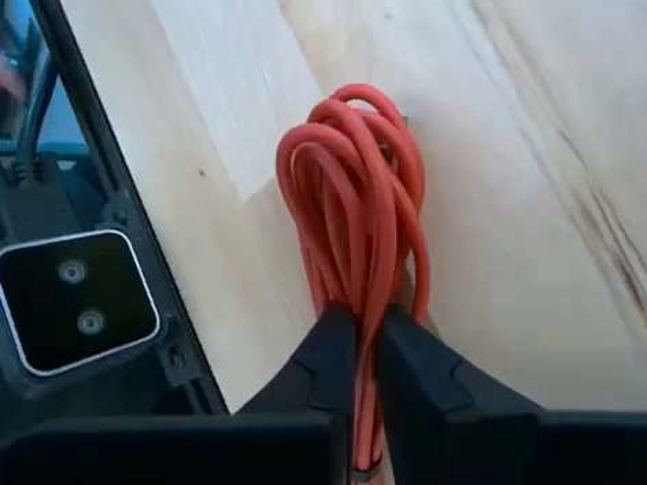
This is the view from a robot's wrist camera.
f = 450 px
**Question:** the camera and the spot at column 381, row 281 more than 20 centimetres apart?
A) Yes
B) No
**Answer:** B

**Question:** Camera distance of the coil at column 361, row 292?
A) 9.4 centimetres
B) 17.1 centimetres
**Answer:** A

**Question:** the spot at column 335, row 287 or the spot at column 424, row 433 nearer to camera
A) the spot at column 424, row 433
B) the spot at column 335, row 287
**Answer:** A

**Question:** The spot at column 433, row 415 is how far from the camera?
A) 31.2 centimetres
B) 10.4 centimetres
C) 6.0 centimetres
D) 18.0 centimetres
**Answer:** C

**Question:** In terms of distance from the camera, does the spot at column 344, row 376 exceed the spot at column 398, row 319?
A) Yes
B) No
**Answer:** B

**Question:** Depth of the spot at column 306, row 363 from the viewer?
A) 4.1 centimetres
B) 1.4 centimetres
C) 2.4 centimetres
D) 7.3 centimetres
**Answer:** D

